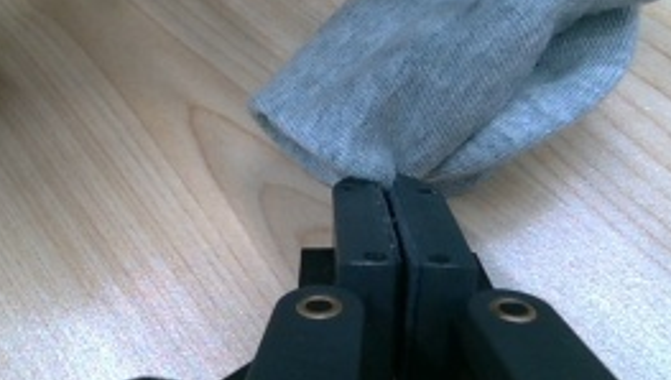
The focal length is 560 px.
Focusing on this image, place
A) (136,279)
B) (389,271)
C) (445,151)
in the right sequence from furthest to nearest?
1. (136,279)
2. (445,151)
3. (389,271)

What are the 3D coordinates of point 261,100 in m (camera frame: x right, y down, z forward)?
(-0.013, -0.016, 0.101)

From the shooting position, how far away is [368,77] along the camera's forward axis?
0.091 meters

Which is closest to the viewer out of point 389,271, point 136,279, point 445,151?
point 389,271

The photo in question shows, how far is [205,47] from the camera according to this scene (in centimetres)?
14.8

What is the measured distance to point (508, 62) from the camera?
0.099m

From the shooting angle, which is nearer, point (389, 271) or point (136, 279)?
point (389, 271)

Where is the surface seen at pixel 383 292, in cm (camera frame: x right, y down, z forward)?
(0.7, 1.4, 7.6)

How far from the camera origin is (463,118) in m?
0.091

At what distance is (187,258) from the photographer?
121 millimetres

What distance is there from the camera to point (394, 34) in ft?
0.345

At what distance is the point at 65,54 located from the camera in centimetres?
15.2

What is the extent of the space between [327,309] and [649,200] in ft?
0.273

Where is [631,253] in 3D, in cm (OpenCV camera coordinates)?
(5.9, 1.3, 11.1)

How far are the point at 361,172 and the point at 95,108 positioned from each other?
0.274 ft

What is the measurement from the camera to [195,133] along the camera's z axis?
5.34 inches

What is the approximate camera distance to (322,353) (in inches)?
2.35

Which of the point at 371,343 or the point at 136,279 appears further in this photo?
the point at 136,279

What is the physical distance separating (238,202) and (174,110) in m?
0.032

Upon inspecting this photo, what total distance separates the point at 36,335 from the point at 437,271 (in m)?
0.091

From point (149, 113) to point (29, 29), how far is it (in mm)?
52

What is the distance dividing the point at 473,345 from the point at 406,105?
41 mm
